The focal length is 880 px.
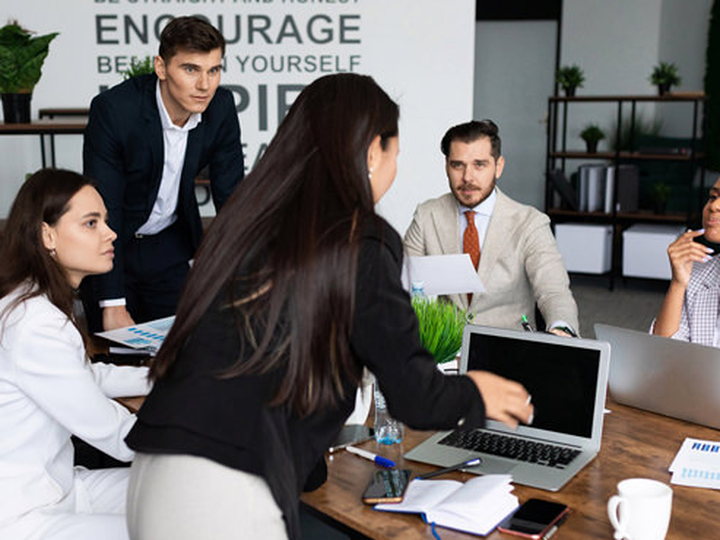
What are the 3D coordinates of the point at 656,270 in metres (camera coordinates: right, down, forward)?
(2.12, 0.01, 6.41)

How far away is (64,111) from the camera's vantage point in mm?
4495

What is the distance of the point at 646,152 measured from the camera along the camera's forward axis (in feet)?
21.9

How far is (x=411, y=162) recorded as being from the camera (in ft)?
16.1

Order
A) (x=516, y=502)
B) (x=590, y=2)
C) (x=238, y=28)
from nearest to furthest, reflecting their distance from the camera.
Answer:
(x=516, y=502) < (x=238, y=28) < (x=590, y=2)

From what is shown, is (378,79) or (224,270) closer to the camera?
(224,270)

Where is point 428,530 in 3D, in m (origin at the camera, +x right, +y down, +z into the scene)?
(0.11, 0.43, 1.45)

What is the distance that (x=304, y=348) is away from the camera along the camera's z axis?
123cm

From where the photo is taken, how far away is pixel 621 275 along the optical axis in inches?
266

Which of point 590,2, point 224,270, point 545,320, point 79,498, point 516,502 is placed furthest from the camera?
point 590,2

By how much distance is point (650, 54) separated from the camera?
7706 millimetres

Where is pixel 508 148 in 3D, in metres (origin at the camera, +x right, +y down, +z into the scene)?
(1.45, -1.19, 8.66)

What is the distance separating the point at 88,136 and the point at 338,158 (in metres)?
1.67

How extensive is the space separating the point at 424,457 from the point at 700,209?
568 centimetres

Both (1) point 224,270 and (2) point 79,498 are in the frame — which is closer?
(1) point 224,270

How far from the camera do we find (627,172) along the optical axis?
660 centimetres

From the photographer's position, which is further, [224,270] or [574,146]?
[574,146]

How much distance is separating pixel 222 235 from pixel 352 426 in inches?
30.0

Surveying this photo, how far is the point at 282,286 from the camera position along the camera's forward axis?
3.97ft

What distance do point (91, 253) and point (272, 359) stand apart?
0.96 metres

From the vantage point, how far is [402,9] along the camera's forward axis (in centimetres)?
476

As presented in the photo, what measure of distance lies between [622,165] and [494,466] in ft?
18.0

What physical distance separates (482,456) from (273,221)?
759mm
